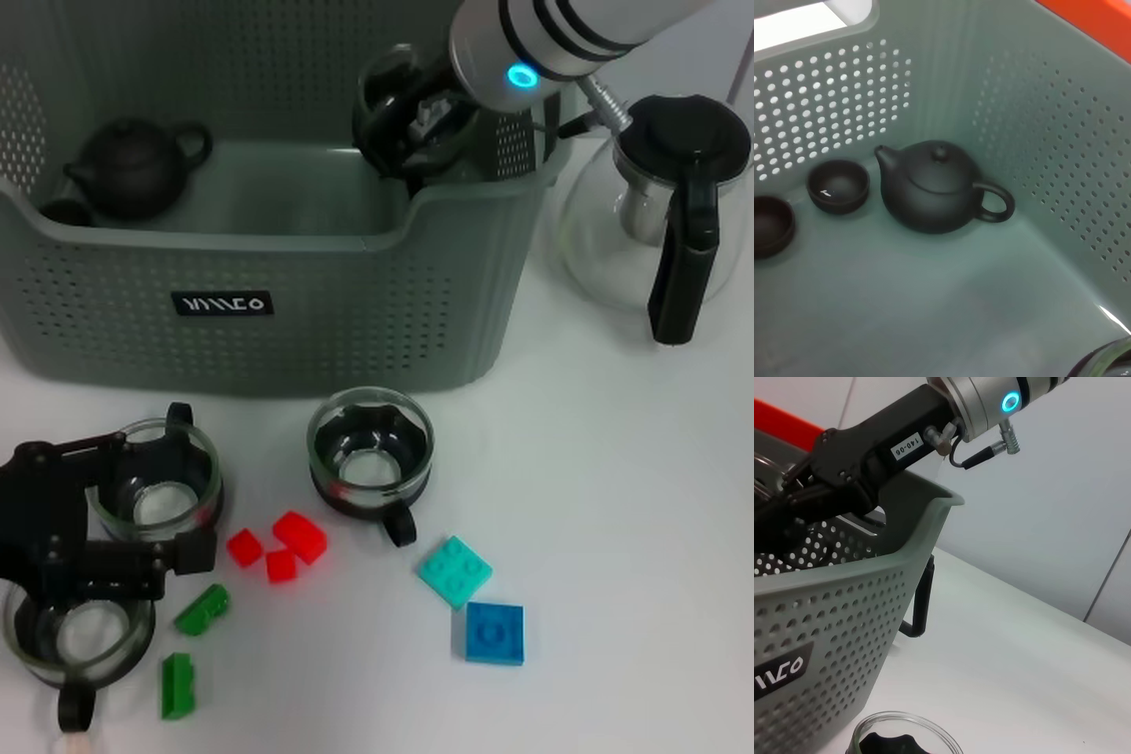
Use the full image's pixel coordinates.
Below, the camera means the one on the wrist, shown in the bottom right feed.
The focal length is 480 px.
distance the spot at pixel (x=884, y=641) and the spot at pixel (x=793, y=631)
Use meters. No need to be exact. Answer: 0.13 m.
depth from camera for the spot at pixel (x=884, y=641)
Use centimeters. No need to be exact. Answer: 35 cm.
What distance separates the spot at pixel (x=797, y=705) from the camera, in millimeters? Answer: 263 mm.
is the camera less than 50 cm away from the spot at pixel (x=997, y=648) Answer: No.
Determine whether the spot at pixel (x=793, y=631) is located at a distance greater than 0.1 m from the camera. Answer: Yes.
